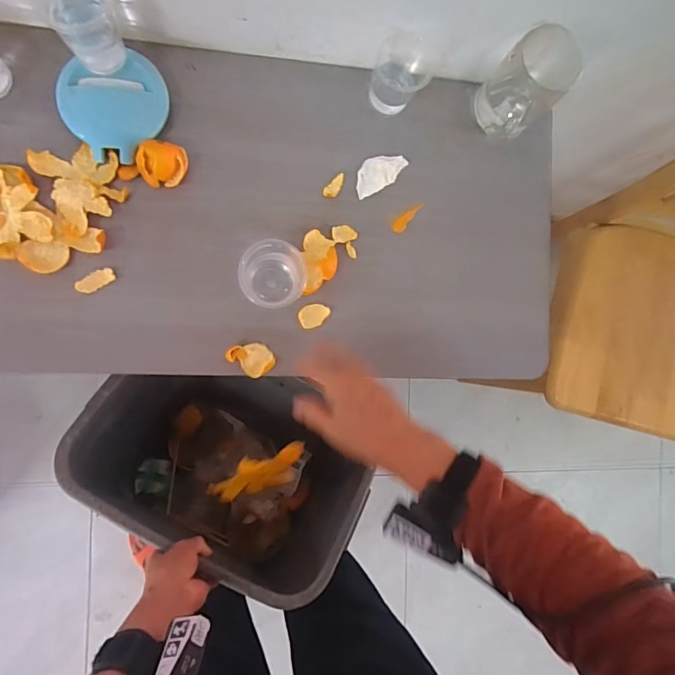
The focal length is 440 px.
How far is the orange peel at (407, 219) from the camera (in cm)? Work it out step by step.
Opposite edges: (419, 204), (397, 233)
True size ≈ 4.9 cm
Size in pixels = √((419 − 397)² + (233 − 204)²) = 36 px
Distance from the camera = focal length × true size ÷ size in pixels = 440 × 4.9 ÷ 36 = 59.9 cm
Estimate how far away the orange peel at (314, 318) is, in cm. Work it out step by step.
Opposite edges: (297, 315), (329, 315)
True size ≈ 4.2 cm
Size in pixels = 329 − 297 = 32 px
Distance from the camera = focal length × true size ÷ size in pixels = 440 × 4.2 ÷ 32 = 57.8 cm
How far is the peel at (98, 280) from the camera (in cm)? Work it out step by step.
Opposite edges: (76, 290), (113, 270)
True size ≈ 5.0 cm
Size in pixels = √((113 − 76)² + (290 − 270)²) = 42 px
Distance from the camera = focal length × true size ÷ size in pixels = 440 × 5.0 ÷ 42 = 52.4 cm
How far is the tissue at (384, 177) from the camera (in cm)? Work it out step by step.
Opposite edges: (356, 191), (407, 160)
True size ≈ 7.8 cm
Size in pixels = √((407 − 356)² + (191 − 160)²) = 60 px
Distance from the camera = focal length × true size ÷ size in pixels = 440 × 7.8 ÷ 60 = 57.2 cm
